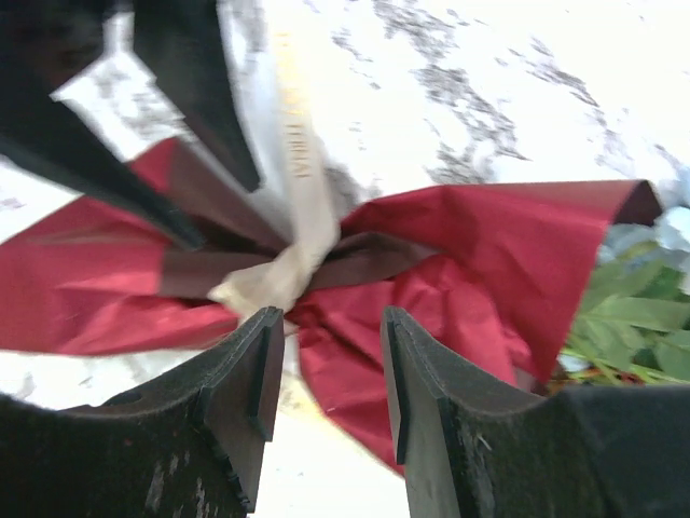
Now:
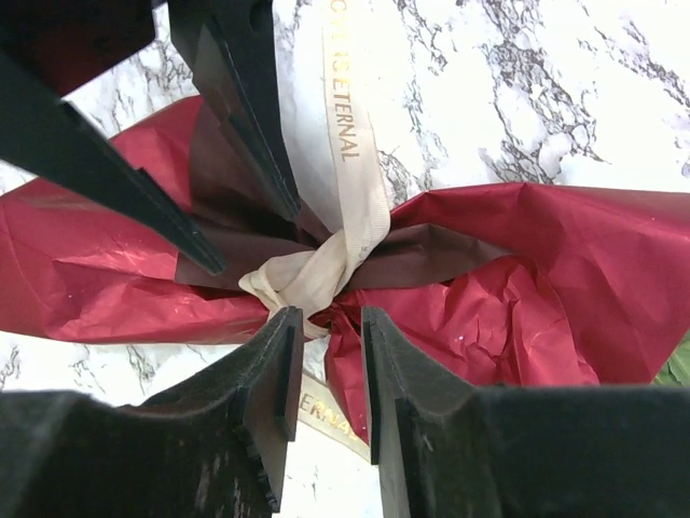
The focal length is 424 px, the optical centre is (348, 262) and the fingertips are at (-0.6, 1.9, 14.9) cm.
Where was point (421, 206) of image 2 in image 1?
[365, 215]
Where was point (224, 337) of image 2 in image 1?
[208, 341]
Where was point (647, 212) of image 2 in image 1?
[540, 200]
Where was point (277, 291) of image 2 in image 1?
[245, 298]
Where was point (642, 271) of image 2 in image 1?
[543, 250]
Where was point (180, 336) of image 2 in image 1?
[167, 343]
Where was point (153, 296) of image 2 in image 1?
[141, 310]
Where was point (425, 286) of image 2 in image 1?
[370, 283]
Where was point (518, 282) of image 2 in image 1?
[450, 273]
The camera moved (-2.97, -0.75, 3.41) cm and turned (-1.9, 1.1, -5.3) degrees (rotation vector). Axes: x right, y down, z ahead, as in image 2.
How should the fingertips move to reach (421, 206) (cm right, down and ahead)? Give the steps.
In image 1: (365, 215)
Lens distortion: small
Without the rotation = (365, 215) rotated by (1.9, -1.1, 5.3) degrees = (362, 202)
Disparity in x = 362 - 421 = -59 px
Pixels from centre = 362 - 348 = 14 px
Depth = (focal length * move right - pixels from centre * move ahead) / disparity = (424 * (-2.97) - 14 * 3.41) / (-59) = (-1259.28 - 47.74) / (-59) = -1307.02 / (-59) = 22.2 cm
Right of the camera = (x - centre x) * depth / focal length = (421 - 348) * 22.2 / 424 = 3.8 cm
Down from the camera = (y - centre y) * depth / focal length = (206 - 262) * 22.2 / 424 = -2.9 cm
Offset = (right, down, depth) - fingertips = (3.8, -2.9, 22.2) - (-0.6, 1.9, 14.9) = (4.4, -4.8, 7.3) cm
Would the fingertips close on that exact spot? no
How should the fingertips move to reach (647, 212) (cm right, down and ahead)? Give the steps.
In image 1: (540, 200)
Lens distortion: small
Without the rotation = (540, 200) rotated by (1.9, -1.1, 5.3) degrees = (537, 204)
Disparity in x = 537 - 647 = -110 px
Pixels from centre = 537 - 348 = 189 px
Depth = (focal length * move right - pixels from centre * move ahead) / disparity = (424 * (-2.97) - 189 * 3.41) / (-110) = (-1259.28 - 644.49) / (-110) = -1903.77 / (-110) = 17.3 cm
Right of the camera ~ 12.4 cm
Down from the camera ~ -2.1 cm
Offset = (right, down, depth) - fingertips = (12.4, -2.1, 17.3) - (-0.6, 1.9, 14.9) = (13.0, -4.0, 2.4) cm
Would the fingertips close on that exact spot? no
